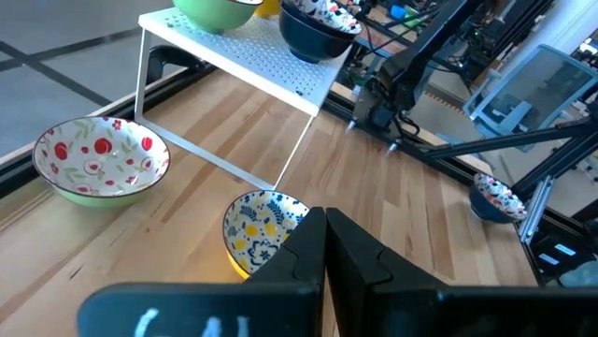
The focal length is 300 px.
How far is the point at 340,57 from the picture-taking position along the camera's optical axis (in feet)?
1.662

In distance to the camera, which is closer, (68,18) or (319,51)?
(319,51)

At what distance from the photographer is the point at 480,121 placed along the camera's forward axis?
2.765m

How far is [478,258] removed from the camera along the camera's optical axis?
0.527 metres

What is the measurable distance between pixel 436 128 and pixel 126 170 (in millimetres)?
2814

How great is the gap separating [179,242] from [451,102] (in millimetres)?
3692

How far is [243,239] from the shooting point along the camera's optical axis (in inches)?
13.82

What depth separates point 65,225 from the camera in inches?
11.76

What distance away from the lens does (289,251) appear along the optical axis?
0.231 ft

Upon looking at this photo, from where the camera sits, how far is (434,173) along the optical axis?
0.689m

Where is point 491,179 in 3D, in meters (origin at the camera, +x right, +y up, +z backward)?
(0.420, -0.017, -0.661)

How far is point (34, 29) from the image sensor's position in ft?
6.075

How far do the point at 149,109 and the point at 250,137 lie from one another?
0.162m

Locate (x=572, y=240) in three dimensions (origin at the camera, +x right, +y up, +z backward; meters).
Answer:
(0.639, -0.162, -0.706)

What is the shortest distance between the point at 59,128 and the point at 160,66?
0.836ft

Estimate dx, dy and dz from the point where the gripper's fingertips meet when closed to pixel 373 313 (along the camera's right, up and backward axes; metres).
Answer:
(0.004, -0.009, 0.050)

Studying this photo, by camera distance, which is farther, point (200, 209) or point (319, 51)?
point (319, 51)

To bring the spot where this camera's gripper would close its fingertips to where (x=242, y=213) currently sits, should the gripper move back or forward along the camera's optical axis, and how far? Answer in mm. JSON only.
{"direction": "forward", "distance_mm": 241}

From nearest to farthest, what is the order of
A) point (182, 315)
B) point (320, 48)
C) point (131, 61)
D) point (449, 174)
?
point (182, 315)
point (320, 48)
point (449, 174)
point (131, 61)

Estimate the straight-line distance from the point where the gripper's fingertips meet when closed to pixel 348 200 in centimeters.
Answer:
39.9

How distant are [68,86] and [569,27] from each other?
386.1cm

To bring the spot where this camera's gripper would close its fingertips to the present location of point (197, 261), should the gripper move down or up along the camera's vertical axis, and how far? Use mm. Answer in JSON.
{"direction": "down", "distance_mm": 78}

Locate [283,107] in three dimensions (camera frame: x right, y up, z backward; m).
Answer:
(-0.037, 0.134, -0.634)

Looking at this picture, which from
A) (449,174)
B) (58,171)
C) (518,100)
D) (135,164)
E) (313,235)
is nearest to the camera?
(313,235)

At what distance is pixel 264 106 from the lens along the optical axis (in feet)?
1.994

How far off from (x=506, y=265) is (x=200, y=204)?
0.545 meters
